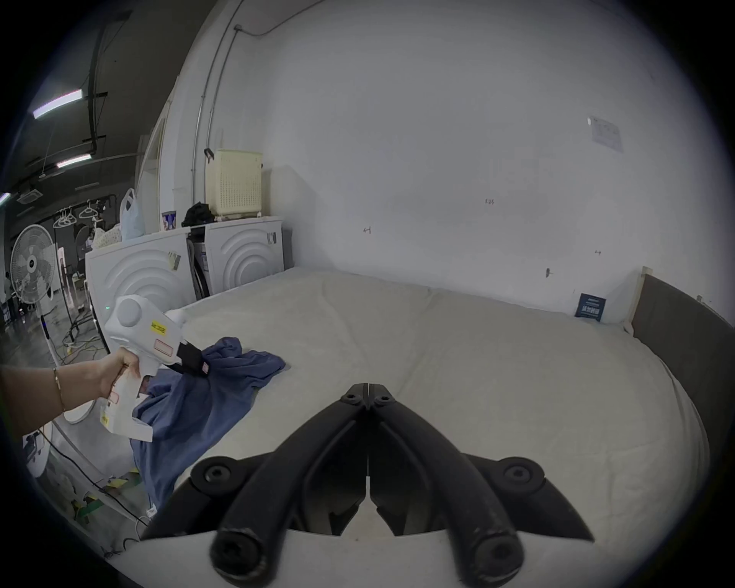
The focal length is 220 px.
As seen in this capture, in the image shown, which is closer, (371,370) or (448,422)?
(448,422)

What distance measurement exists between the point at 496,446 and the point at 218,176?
173.5 cm

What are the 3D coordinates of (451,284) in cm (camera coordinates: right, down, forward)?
(43.2, -5.0, 106.1)

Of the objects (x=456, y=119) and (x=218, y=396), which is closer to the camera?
(x=218, y=396)

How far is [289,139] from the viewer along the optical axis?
1.27 metres

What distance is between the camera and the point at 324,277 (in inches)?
44.30

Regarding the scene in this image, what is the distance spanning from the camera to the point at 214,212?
1139 millimetres

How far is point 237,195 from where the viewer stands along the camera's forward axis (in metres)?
1.20

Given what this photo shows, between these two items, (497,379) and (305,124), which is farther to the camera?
(305,124)

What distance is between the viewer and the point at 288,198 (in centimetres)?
142.9

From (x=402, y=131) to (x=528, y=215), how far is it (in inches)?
29.84

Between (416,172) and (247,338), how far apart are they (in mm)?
1038

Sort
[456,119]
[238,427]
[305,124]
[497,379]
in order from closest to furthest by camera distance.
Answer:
1. [238,427]
2. [497,379]
3. [456,119]
4. [305,124]

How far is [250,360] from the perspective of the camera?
425mm

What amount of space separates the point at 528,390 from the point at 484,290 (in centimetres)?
69.2

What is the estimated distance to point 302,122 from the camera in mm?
1176

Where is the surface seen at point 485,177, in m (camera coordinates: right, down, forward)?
(0.550, -0.549, 0.826)

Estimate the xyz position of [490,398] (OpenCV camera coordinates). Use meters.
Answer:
(0.255, 0.215, 0.372)

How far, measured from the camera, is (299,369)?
457 millimetres

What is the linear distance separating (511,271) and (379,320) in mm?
707

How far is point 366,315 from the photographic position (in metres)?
0.73

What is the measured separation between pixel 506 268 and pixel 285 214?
1485 mm

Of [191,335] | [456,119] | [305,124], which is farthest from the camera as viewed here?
[305,124]
